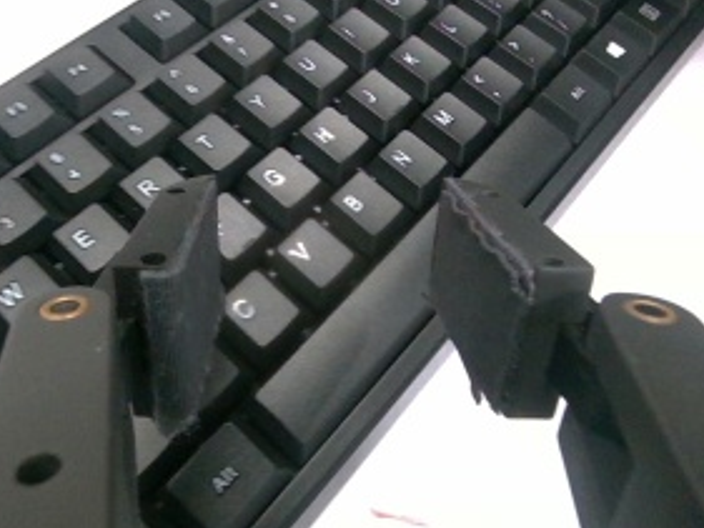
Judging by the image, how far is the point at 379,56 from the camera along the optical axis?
162 mm

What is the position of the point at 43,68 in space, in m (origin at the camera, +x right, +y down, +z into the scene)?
(-0.083, -0.053, 0.138)

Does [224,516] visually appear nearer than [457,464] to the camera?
Yes

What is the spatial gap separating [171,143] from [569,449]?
0.112 m

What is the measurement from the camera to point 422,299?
126mm

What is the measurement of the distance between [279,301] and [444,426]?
50mm

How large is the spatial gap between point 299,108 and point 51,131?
2.52 inches

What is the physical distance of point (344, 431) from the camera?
0.114 m

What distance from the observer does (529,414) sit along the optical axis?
0.088 metres

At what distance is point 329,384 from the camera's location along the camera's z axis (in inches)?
4.48

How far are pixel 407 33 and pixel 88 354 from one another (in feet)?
0.462

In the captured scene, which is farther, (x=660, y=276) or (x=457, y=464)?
(x=660, y=276)

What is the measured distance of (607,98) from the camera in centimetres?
16.8

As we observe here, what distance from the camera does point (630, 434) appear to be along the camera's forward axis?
64mm

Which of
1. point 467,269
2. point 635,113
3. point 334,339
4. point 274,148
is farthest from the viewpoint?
point 635,113

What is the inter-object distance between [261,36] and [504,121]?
7.3 centimetres

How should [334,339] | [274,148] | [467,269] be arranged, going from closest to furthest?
[467,269]
[334,339]
[274,148]

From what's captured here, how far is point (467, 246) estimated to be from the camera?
97 millimetres

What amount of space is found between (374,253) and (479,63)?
2.82 inches

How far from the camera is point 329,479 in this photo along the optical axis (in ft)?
0.361

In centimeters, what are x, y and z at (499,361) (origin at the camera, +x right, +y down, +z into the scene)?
(2.2, 1.5, 8.7)

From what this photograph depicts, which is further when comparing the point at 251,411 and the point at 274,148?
the point at 274,148

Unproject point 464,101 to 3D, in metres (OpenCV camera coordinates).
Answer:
(0.032, -0.047, 0.162)
